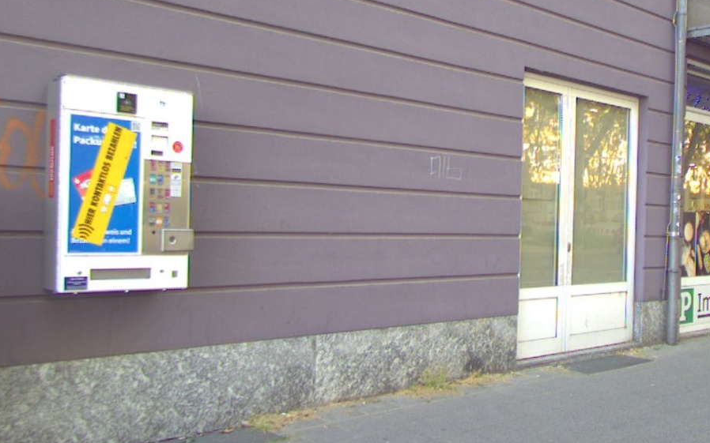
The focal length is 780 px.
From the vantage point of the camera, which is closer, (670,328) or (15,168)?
(15,168)

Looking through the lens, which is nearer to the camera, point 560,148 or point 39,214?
point 39,214

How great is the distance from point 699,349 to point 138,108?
19.0ft

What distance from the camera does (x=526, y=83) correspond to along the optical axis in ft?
21.7

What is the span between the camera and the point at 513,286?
640 cm

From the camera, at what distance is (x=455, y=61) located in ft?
19.6

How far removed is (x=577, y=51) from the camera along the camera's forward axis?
6.87 metres

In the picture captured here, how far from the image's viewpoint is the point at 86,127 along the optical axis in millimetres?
3995

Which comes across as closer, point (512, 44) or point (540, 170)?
point (512, 44)

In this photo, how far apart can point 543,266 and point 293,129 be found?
294cm

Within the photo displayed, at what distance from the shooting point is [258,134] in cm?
490

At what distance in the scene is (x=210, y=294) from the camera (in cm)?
470

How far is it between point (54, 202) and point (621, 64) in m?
5.36

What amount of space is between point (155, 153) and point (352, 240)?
5.30ft

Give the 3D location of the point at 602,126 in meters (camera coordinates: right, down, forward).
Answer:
(2.41, -0.89, 7.44)

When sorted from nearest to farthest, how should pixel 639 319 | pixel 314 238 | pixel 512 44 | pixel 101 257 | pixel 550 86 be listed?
pixel 101 257 < pixel 314 238 < pixel 512 44 < pixel 550 86 < pixel 639 319

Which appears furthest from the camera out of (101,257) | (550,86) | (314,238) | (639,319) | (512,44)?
(639,319)

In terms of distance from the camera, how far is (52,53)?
4147 millimetres

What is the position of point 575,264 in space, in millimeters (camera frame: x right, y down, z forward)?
(2078, 388, 7191)

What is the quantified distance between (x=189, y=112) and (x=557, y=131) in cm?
381

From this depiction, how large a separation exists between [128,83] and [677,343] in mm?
5905

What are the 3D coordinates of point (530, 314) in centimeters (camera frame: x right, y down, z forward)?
(154, 78, 672)

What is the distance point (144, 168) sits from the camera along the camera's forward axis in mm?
4151
